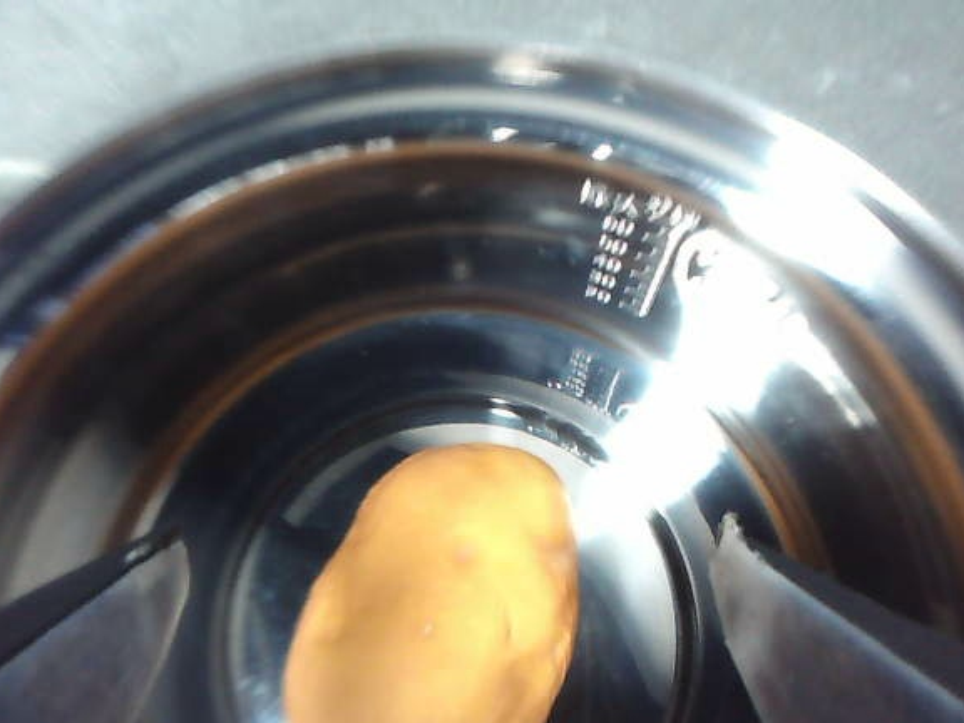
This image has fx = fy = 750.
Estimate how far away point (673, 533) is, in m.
0.219
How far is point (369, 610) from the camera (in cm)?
15.7
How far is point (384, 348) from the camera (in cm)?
21.9
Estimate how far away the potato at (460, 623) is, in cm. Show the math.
Physical size ≈ 6.0 cm
Edge pixels: (298, 623), (574, 623)
Size in the image = 574 - 298 = 276 px
Distance from the camera = focal length * physical size / size in the image = 750 * 6.0 / 276 = 16.3 cm
